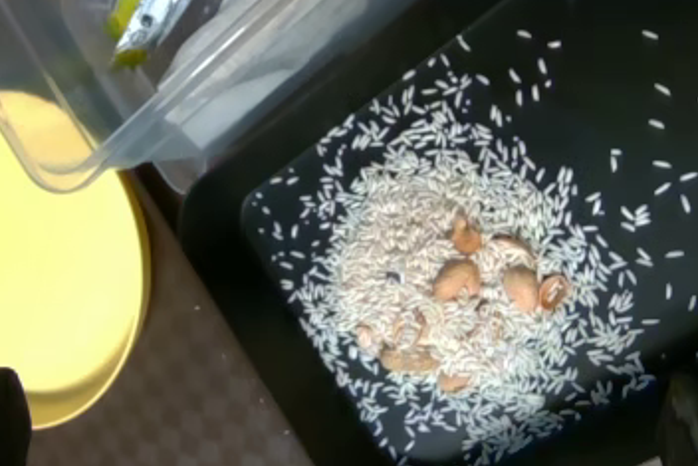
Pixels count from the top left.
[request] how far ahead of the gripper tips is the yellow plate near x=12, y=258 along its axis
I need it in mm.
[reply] 247
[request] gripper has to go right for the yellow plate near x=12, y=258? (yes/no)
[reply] no
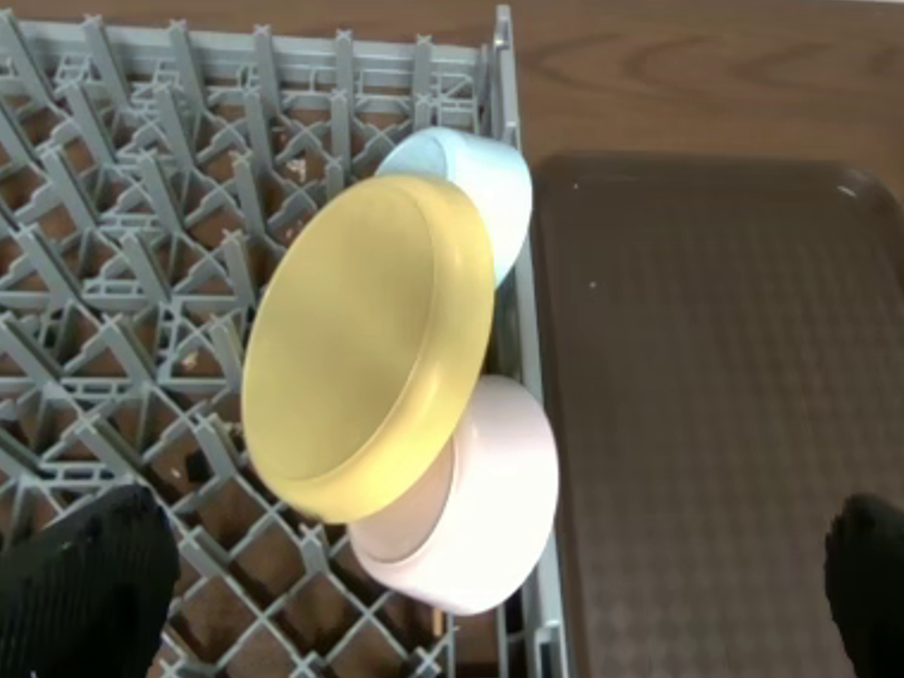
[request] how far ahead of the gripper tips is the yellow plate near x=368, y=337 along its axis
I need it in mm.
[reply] 237
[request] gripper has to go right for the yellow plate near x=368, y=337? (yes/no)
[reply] no
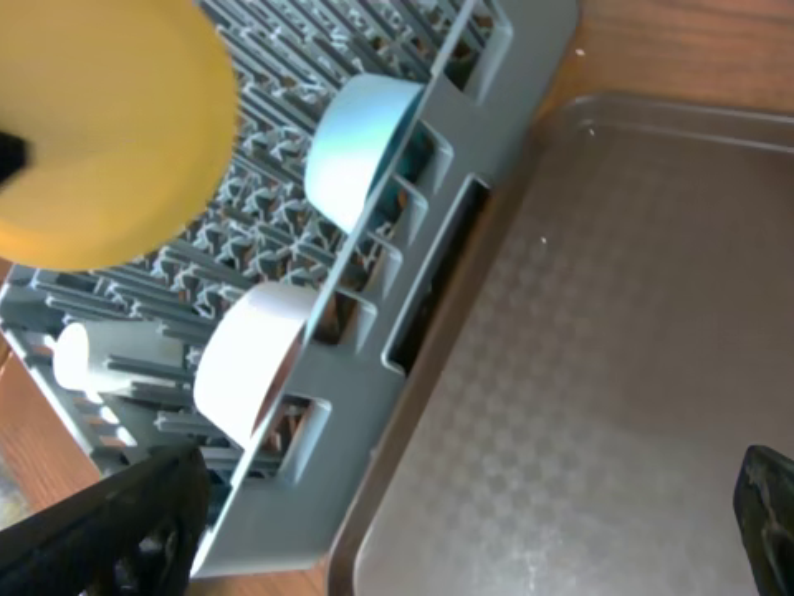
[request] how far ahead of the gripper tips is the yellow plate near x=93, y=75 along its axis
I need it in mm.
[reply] 199
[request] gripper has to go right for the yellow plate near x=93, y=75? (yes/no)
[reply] no
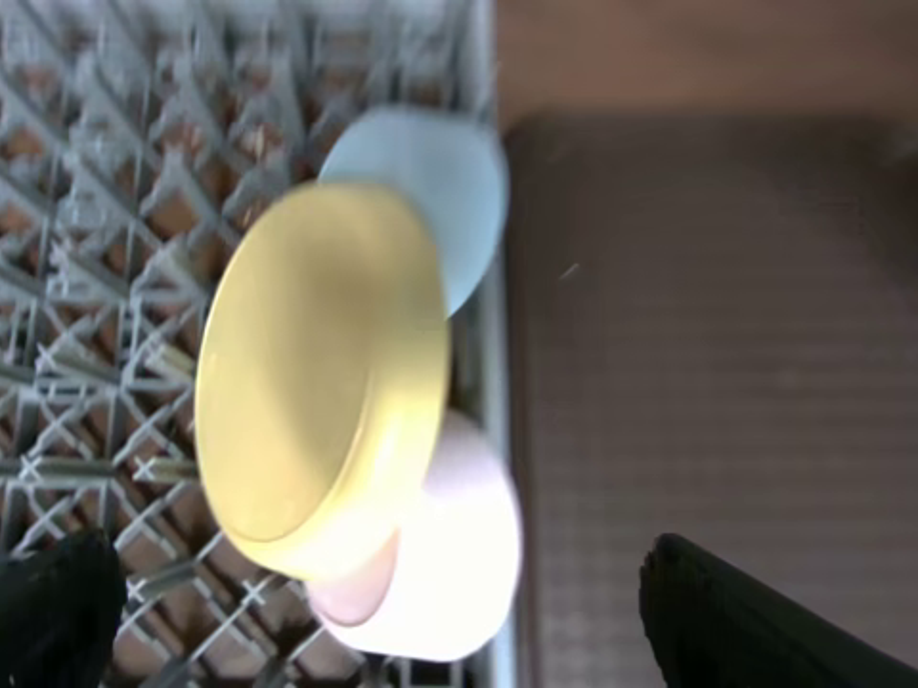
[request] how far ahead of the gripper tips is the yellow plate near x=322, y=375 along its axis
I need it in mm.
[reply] 140
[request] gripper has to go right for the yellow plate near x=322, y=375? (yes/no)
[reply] no
